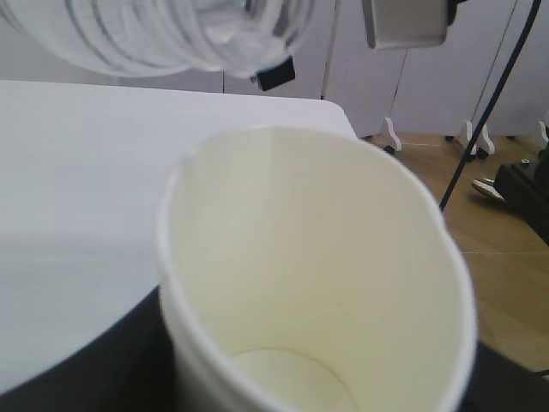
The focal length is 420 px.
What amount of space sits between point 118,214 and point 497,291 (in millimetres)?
1397

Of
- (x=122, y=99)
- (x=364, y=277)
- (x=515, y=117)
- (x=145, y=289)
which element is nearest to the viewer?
(x=364, y=277)

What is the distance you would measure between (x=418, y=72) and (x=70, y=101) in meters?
1.896

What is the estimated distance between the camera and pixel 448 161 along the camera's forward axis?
83.94 inches

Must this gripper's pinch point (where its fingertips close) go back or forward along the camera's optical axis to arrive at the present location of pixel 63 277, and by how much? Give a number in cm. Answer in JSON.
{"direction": "forward", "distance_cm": 14.1}

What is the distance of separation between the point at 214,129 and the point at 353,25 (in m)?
1.594

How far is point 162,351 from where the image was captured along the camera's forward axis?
86mm

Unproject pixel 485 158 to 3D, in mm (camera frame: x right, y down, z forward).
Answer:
(1089, -174, 2201)

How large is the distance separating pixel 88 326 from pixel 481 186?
191.4 cm

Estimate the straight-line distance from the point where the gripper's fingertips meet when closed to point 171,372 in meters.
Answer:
0.038

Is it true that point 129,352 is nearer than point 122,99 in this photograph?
Yes

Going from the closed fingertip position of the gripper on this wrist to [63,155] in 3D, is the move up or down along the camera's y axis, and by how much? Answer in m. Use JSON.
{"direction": "up", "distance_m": 0.064}

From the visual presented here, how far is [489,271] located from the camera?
1466mm

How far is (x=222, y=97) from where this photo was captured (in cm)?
53.6

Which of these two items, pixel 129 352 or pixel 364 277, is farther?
pixel 364 277

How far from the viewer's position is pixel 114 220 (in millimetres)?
313

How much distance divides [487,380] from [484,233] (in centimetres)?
176.6

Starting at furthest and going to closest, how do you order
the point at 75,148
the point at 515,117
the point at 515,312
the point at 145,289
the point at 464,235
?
the point at 515,117 > the point at 464,235 > the point at 515,312 > the point at 75,148 > the point at 145,289

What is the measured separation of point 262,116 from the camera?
1.636ft

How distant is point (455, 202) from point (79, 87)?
5.428 ft

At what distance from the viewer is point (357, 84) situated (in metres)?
2.025

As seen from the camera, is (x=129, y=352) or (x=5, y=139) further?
(x=5, y=139)

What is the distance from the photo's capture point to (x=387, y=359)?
99 millimetres

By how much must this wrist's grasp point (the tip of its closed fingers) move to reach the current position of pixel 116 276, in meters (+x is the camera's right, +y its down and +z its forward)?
(-0.102, 0.022, 0.146)

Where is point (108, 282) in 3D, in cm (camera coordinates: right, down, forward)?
(-10.2, 5.6, 26.2)

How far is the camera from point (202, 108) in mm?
500

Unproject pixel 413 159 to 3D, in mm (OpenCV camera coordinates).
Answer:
(698, -164, 2122)
